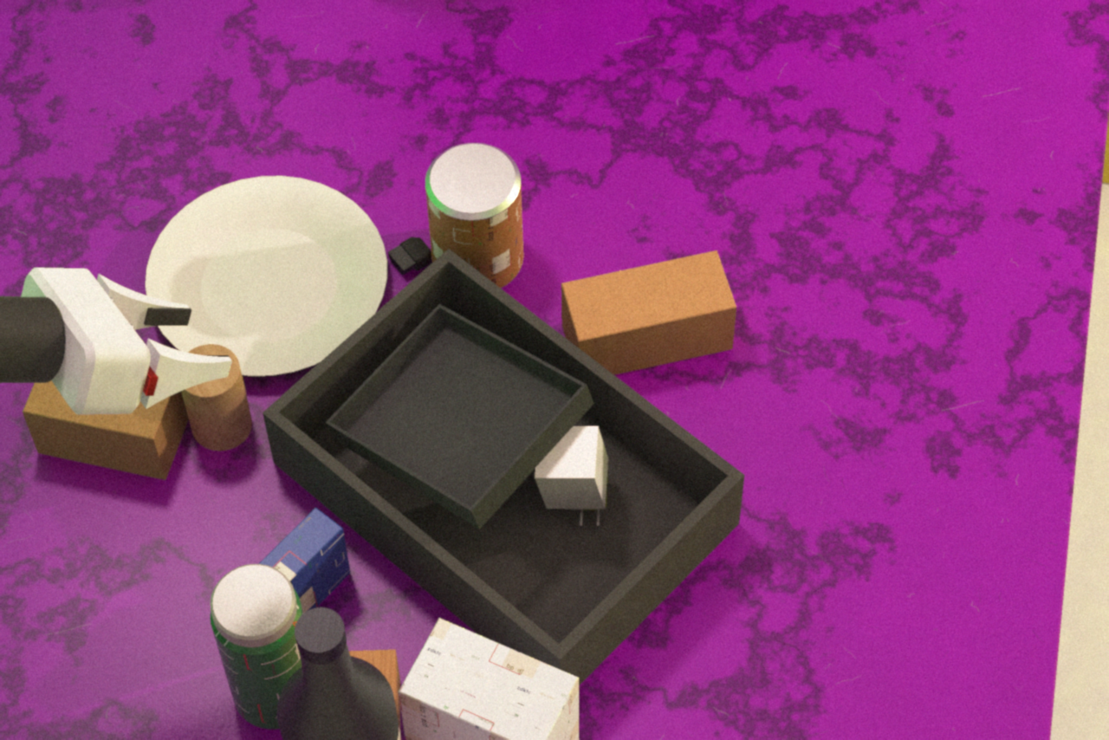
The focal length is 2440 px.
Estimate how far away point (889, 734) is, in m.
1.75
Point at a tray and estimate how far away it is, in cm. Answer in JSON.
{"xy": [460, 414], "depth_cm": 182.4}
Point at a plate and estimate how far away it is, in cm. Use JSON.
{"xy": [269, 271], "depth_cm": 197.0}
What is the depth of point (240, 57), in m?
2.09
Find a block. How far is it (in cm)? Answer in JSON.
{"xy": [574, 471], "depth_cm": 178.3}
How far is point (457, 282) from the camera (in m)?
1.90
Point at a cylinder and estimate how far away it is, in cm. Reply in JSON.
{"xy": [218, 405], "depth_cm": 183.1}
